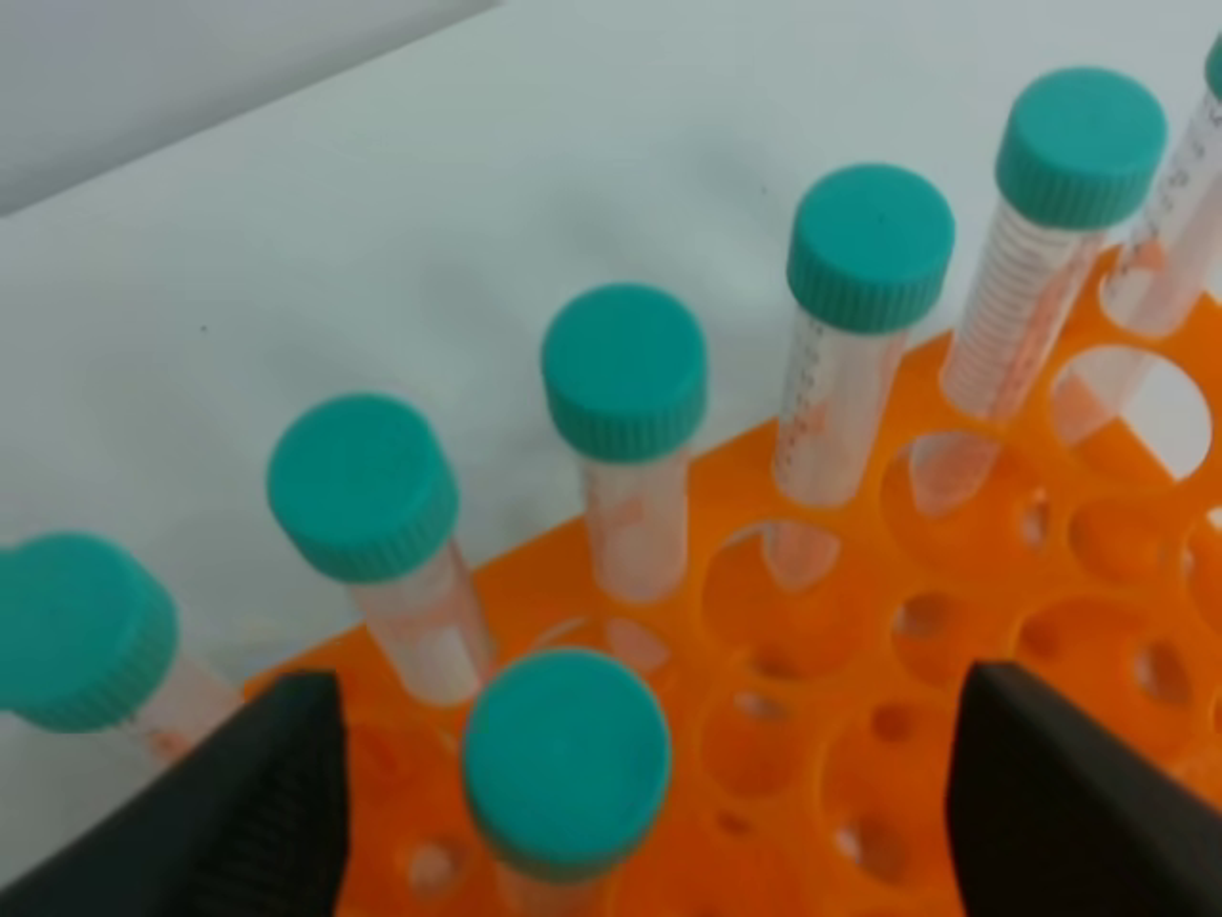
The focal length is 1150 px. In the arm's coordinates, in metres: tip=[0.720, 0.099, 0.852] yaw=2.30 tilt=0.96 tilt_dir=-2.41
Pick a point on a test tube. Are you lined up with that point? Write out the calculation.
Test tube: pixel (625, 367)
Where the gripper would land if lowered straight down: (641, 893)
Offset right in the image ≈ -0.003 m
Offset up in the image ≈ 0.047 m
Image right, in the arm's axes = (cos(yaw), sin(yaw)) = (cos(2.30), sin(2.30)) = (-0.666, 0.746)
Image up, in the arm's axes = (-sin(yaw), cos(yaw)) = (-0.746, -0.666)
Move = offset right × image right + offset up × image up = -0.003 × (-0.666, 0.746) + 0.047 × (-0.746, -0.666) = (-0.033, -0.034) m
New position = tip + move = (0.720, 0.099) + (-0.033, -0.034) = (0.687, 0.065) m
Distance to move = √((-0.033)² + (-0.034)²) = 0.047 m
Lined up (within 0.02 m)? 0.047 ≥ 0.02, so no
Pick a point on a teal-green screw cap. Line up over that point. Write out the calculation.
Teal-green screw cap: pixel (1083, 138)
Where the gripper would land if lowered straight down: (641, 893)
Offset right in the image ≈ 0.059 m
Offset up in the image ≈ 0.079 m
Image right, in the arm's axes = (cos(yaw), sin(yaw)) = (cos(2.30), sin(2.30)) = (-0.666, 0.746)
Image up, in the arm's axes = (-sin(yaw), cos(yaw)) = (-0.746, -0.666)
Move = offset right × image right + offset up × image up = 0.059 × (-0.666, 0.746) + 0.079 × (-0.746, -0.666) = (-0.098, -0.009) m
New position = tip + move = (0.720, 0.099) + (-0.098, -0.009) = (0.622, 0.090) m
Distance to move = √((-0.098)² + (-0.009)²) = 0.098 m
Lined up already (within 0.02 m)? 0.098 ≥ 0.02, so no
